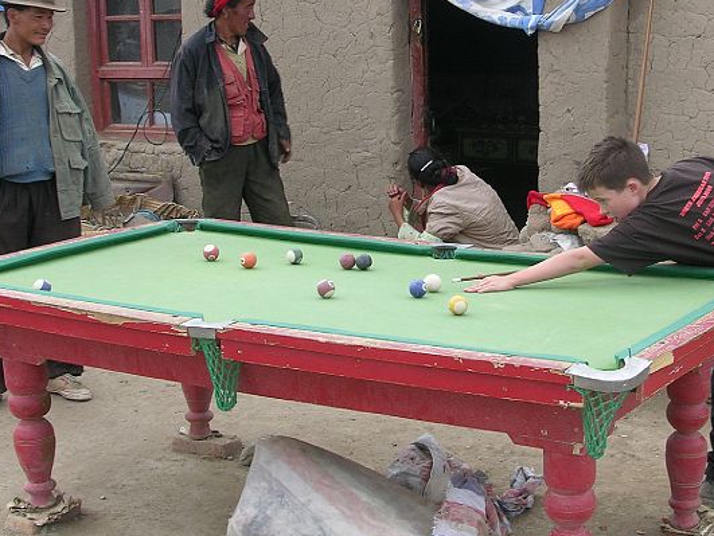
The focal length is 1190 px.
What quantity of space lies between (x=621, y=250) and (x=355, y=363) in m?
1.01

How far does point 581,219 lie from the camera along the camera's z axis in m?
6.06

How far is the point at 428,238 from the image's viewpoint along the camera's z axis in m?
5.97

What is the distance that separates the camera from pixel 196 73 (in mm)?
6244

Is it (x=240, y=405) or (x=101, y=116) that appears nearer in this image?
(x=240, y=405)

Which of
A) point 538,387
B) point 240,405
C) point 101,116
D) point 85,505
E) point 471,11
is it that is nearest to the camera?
point 538,387

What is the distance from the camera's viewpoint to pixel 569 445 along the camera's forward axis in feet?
10.2

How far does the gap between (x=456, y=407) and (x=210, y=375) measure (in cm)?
81

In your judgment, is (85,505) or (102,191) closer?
(85,505)

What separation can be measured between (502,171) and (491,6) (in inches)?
170

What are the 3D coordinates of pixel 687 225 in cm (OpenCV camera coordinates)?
(104, -13, 372)

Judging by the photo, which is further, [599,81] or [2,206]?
[599,81]

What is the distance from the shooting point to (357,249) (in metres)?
4.78

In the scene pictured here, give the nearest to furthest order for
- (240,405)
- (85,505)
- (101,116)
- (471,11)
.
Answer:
(85,505) → (240,405) → (471,11) → (101,116)

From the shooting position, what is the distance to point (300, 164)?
307 inches

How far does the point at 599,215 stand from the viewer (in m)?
6.01

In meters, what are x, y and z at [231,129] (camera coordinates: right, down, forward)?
(-0.66, -0.73, 6.33)

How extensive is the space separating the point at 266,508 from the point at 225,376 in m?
0.60

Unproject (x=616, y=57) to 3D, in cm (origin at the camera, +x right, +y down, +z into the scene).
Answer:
(144, -117, 652)

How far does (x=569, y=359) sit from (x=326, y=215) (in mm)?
4868

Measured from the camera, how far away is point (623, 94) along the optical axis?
6.65m

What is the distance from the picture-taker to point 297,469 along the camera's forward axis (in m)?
4.00

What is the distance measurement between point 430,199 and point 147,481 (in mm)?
2084
